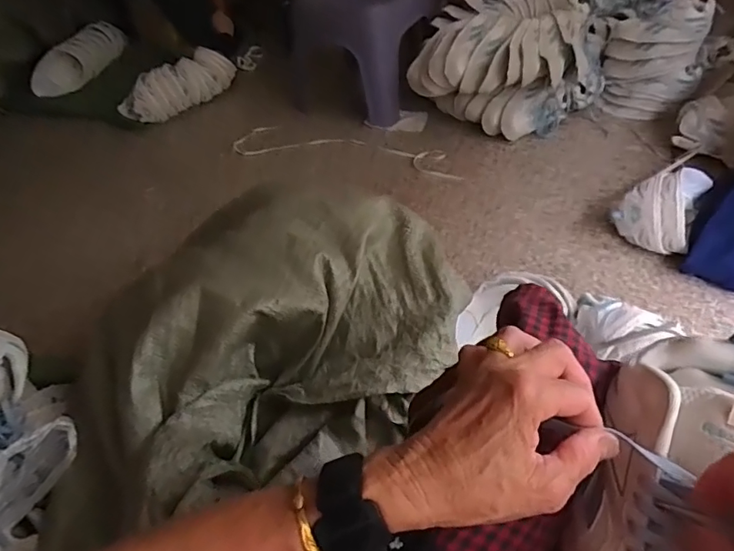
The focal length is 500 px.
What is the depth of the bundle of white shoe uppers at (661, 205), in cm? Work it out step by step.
Opposite edges: (683, 166), (650, 251)
Actual size ≈ 19.5 cm
Size in the image = √((683 − 650)² + (251 − 166)²) = 91 px
Distance = focal length × actual size ÷ size in the image = 500 × 19.5 ÷ 91 = 107.1 cm
